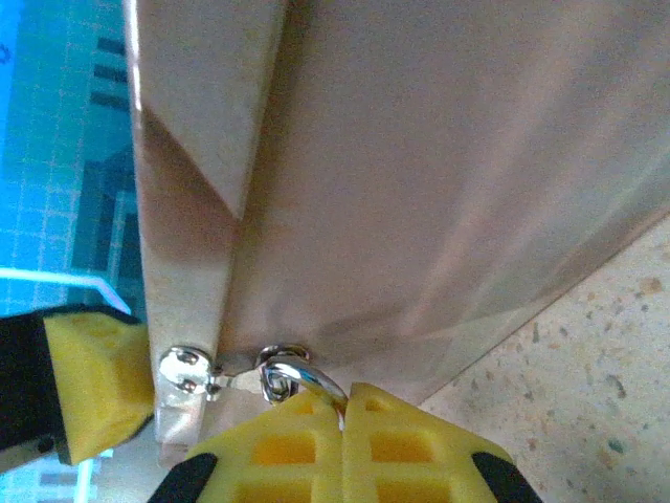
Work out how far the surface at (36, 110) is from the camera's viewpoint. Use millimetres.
Somewhere near 635 millimetres.
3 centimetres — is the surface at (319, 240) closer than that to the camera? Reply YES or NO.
NO
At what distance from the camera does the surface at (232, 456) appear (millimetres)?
Estimated at 63 millimetres.
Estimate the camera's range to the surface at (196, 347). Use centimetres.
9.2 centimetres, roughly.
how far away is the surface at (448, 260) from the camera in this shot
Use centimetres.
The depth is 7.7 centimetres.
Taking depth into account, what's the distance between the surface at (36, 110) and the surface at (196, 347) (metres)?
I get 0.741 metres.
